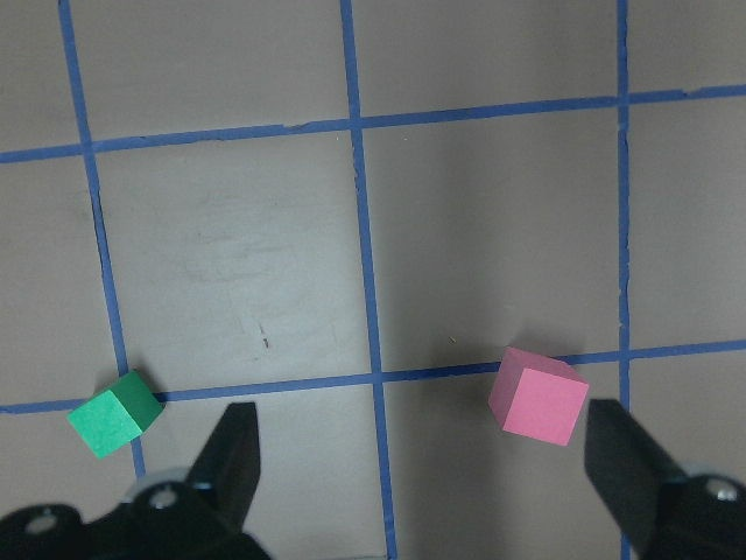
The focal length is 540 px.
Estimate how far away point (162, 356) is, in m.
0.517
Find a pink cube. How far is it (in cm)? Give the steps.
Location: (537, 397)
Endpoints: (494, 383), (579, 411)
Apparent size = √((579 - 494)² + (411 - 383)²) = 89 px
True size ≈ 7.8 cm
Depth = focal length × true size / apparent size = 540 × 7.8 / 89 = 47.3 cm
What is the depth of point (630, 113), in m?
0.485
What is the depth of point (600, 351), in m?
0.515
